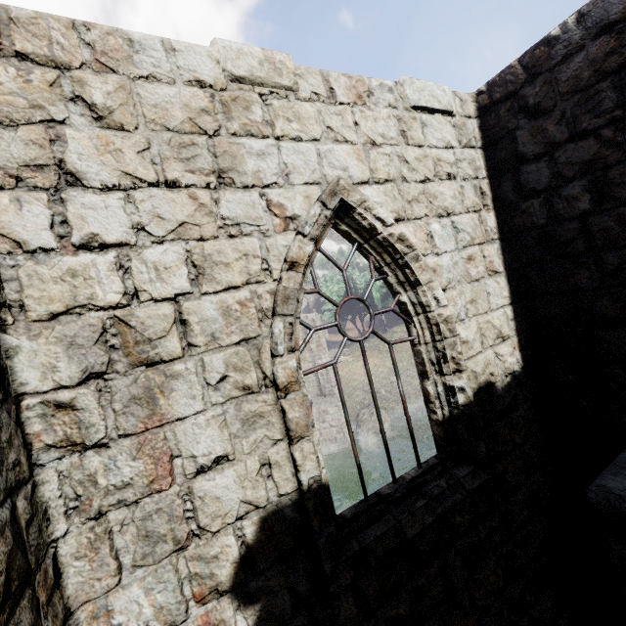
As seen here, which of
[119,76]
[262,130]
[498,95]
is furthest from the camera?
[498,95]

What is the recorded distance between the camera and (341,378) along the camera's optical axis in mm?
31891

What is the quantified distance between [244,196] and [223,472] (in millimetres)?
2130

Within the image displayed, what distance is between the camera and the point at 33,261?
1.90 metres

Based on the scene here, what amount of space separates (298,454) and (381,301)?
4086 cm

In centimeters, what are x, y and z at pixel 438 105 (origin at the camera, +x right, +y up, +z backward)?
(153, 253, -381)

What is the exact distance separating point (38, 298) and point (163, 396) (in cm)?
95

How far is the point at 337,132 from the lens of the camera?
3094 millimetres

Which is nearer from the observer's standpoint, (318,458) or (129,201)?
(129,201)

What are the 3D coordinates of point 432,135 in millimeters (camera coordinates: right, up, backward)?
(1436, 2128, -3752)

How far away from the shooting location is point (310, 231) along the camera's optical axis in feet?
9.11

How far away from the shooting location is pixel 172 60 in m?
2.43

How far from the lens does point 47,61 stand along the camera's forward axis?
2.05 metres

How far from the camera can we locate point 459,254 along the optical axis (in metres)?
3.71

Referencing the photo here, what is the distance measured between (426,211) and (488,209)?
1158 mm

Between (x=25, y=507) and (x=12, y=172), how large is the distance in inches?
74.6

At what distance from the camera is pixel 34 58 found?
202 centimetres

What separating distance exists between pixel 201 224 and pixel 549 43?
14.0ft

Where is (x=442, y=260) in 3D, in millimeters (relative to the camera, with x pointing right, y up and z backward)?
(1478, 597, -3568)

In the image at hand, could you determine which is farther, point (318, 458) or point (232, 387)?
point (318, 458)

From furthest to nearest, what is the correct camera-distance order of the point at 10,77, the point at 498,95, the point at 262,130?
1. the point at 498,95
2. the point at 262,130
3. the point at 10,77

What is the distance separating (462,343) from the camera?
11.7 ft

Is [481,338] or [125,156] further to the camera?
[481,338]
